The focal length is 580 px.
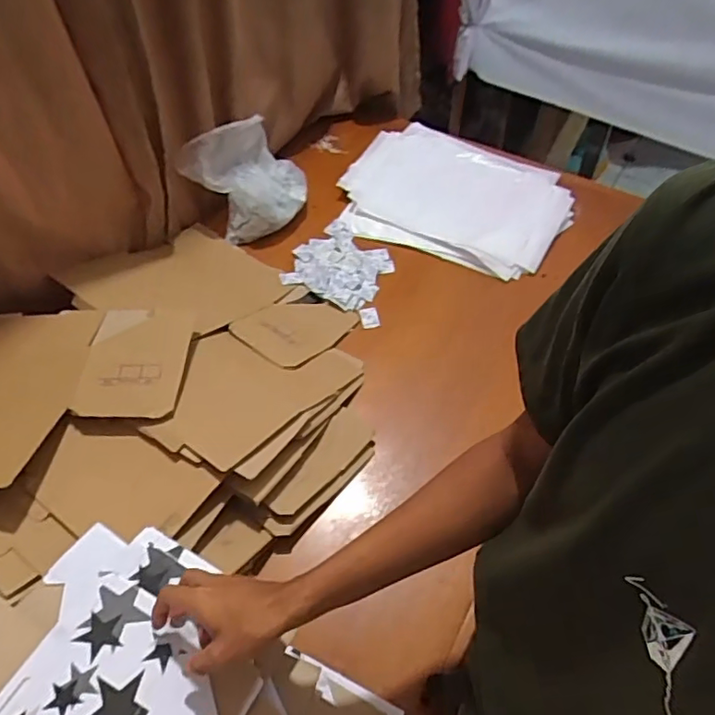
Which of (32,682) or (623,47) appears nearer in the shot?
(32,682)

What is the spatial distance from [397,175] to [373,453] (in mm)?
627

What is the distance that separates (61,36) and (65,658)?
721mm

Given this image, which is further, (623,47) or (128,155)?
(623,47)

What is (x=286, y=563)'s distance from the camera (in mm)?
762

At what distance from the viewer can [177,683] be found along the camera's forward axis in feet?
1.861

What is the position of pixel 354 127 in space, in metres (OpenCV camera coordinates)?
(-0.007, -0.531, 1.343)

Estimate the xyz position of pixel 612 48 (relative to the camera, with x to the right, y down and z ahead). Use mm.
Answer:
(573, -693, 1300)

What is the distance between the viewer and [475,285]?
1053 mm

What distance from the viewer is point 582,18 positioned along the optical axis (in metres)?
1.290

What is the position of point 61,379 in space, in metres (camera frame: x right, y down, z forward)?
(-0.397, 0.029, 0.778)

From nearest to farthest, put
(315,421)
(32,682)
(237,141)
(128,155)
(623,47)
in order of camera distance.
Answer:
1. (32,682)
2. (315,421)
3. (128,155)
4. (237,141)
5. (623,47)

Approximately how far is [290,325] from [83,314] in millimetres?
309

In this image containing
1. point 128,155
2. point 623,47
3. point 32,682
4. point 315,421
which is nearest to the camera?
point 32,682

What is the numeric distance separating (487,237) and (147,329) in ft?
2.112

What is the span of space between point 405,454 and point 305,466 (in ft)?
0.488

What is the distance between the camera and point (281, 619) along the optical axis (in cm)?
49.5

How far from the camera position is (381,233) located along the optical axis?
1103 millimetres

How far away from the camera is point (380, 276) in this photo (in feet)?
3.461

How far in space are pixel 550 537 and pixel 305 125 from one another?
1.235 m

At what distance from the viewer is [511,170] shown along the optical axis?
120.4cm

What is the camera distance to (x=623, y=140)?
2436mm
